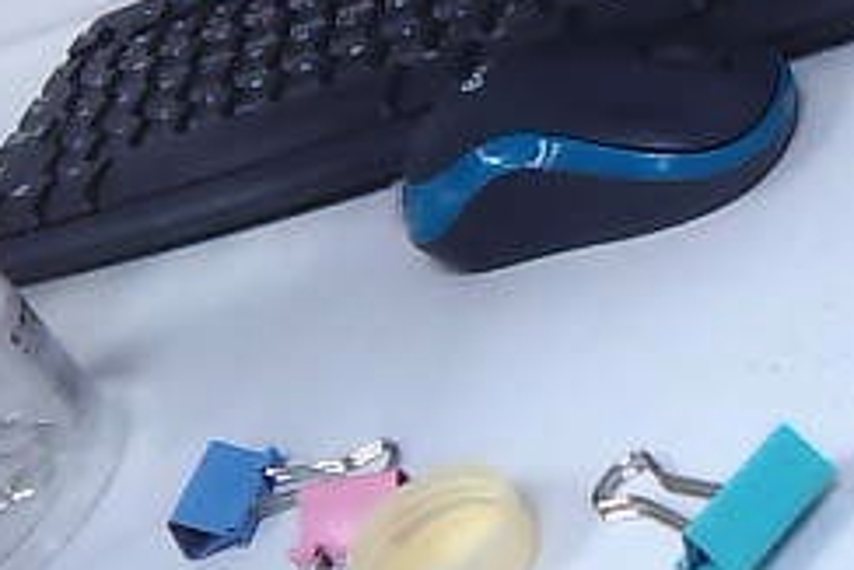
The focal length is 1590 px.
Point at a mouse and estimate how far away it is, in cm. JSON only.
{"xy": [572, 141], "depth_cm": 34.6}
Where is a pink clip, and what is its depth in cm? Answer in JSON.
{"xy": [337, 501], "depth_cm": 30.9}
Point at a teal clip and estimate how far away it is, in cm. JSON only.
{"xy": [757, 508], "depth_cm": 24.9}
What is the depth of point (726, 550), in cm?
24.6
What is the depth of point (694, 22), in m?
0.377
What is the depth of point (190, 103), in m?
0.502
